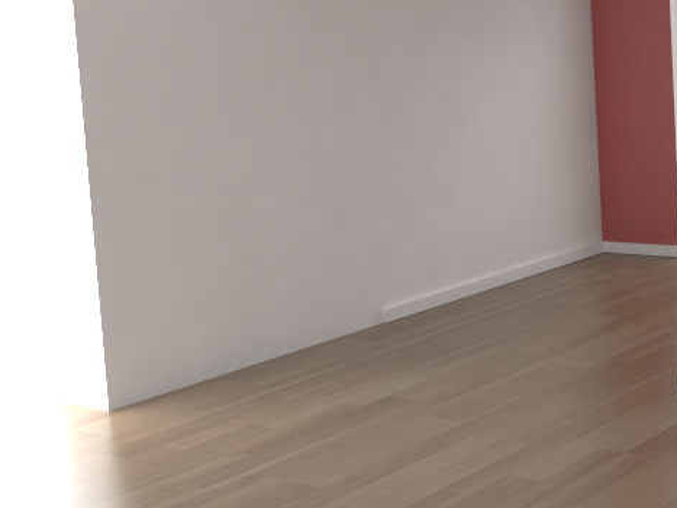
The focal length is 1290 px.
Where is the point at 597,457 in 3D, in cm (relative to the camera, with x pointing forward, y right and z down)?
(384, 78, 61)

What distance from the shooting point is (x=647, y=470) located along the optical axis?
369cm

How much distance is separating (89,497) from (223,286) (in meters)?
1.41

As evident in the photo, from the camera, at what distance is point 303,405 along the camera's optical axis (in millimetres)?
4675

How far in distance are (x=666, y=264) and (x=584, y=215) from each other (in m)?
0.59

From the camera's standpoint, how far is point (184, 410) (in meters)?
4.76

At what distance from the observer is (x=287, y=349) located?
5.46m

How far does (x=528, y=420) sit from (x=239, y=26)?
199cm

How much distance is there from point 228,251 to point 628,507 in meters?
2.24

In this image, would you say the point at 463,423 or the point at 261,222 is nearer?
the point at 463,423

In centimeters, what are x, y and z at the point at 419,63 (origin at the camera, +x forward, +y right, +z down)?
(597, 38, -89)

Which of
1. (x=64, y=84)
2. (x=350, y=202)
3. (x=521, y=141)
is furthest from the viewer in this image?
(x=521, y=141)

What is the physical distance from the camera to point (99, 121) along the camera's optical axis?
4705 mm

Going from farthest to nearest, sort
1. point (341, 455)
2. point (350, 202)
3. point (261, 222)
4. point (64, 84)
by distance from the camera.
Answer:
point (350, 202) > point (261, 222) > point (64, 84) > point (341, 455)

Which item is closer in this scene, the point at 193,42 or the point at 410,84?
the point at 193,42

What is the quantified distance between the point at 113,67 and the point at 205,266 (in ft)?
2.83

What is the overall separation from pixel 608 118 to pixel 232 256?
109 inches

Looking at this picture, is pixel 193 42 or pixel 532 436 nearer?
pixel 532 436

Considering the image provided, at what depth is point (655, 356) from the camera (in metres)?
4.91

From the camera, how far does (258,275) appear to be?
532cm

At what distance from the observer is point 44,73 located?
4770 mm

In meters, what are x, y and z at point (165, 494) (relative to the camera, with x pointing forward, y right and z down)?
(3.89, -0.49, 0.69)

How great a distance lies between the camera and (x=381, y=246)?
5.86 metres
